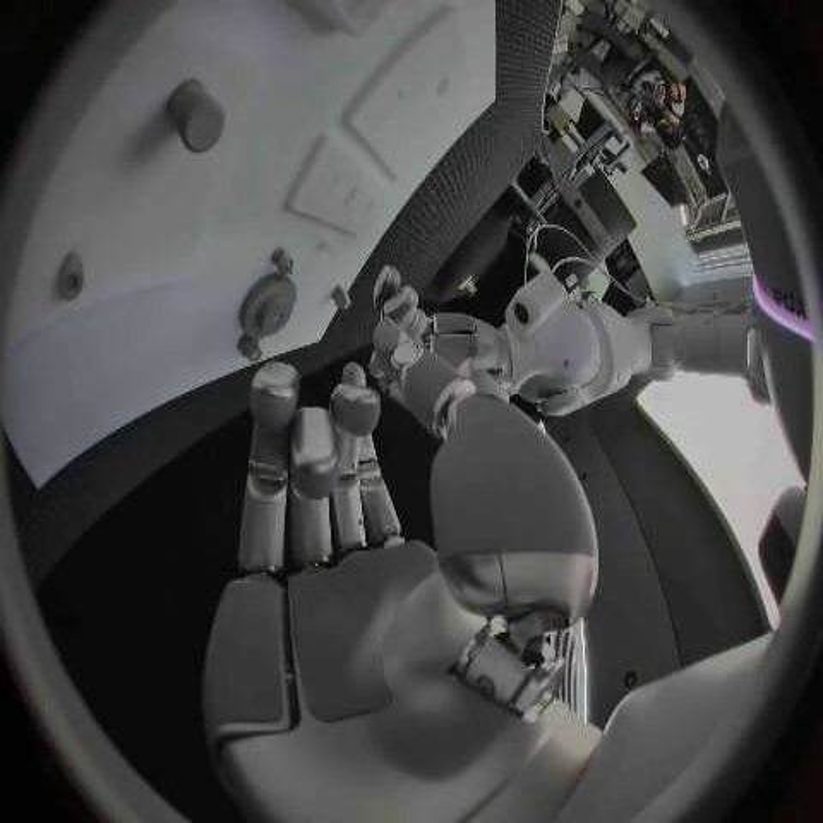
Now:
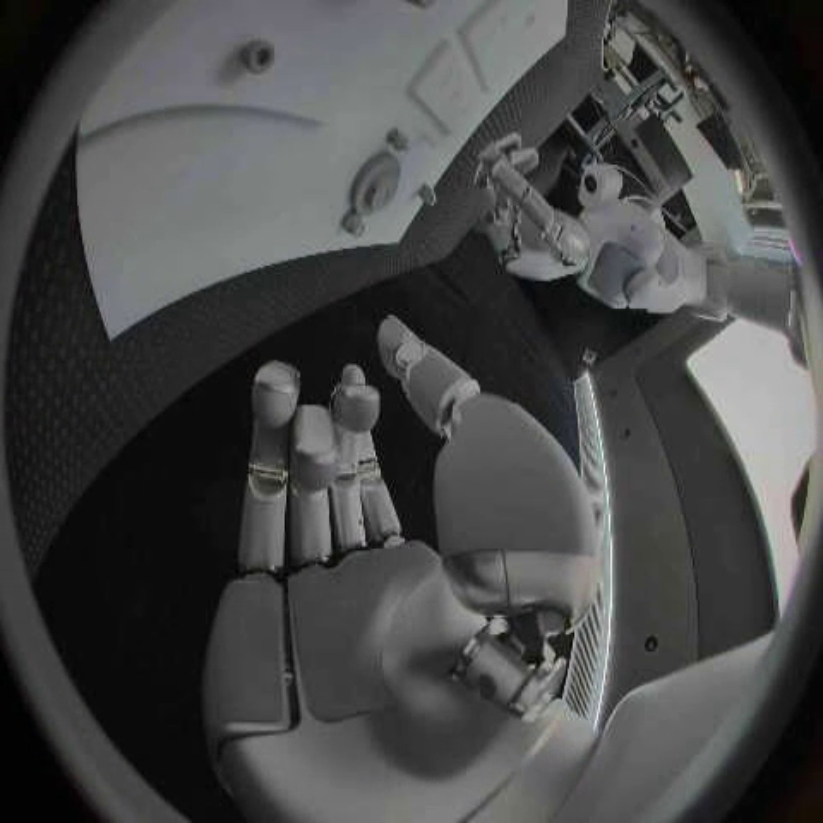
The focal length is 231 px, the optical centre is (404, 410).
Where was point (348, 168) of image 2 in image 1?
[230, 301]
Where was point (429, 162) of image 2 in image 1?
[333, 269]
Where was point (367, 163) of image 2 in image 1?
[254, 289]
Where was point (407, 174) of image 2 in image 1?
[306, 287]
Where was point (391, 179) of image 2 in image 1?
[285, 299]
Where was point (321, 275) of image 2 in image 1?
[229, 392]
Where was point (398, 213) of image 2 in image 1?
[306, 323]
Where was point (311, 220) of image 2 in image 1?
[200, 355]
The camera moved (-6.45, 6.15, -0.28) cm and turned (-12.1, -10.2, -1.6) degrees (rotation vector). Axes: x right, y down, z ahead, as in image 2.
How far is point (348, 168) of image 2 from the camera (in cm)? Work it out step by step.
Match in image 1: (230, 301)
Lens distortion: too large to triangulate
Estimated depth ~ 15.7 cm
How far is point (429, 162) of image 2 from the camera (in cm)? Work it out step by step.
Match in image 1: (333, 269)
Lens distortion: too large to triangulate
Estimated depth ~ 22.8 cm
